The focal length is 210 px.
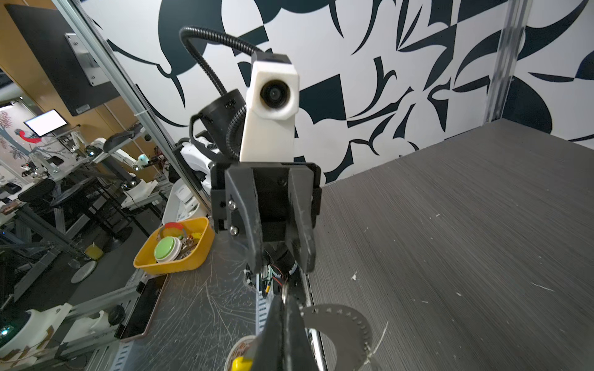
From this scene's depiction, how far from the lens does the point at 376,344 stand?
35.8 centimetres

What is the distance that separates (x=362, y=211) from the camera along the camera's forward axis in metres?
0.58

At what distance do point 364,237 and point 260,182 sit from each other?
16.56 inches

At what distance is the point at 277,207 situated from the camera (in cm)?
19.2

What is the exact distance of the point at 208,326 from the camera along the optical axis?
0.48m

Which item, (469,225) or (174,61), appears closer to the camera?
(469,225)

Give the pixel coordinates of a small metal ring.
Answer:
(285, 294)

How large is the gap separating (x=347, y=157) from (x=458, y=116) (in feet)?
1.27

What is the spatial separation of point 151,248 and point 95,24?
59.4cm

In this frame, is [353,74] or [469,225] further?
[353,74]

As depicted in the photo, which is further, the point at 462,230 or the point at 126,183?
the point at 126,183

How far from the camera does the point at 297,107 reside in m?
0.16

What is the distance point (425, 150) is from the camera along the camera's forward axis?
2.194 ft

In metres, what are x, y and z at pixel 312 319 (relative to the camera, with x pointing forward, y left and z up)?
(0.415, -0.057, -0.247)

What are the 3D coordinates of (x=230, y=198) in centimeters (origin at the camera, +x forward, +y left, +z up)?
(16.4, 4.1, -0.8)

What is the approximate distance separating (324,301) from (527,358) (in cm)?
29.4

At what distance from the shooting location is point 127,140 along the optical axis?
0.64m

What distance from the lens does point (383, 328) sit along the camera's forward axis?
0.37 m
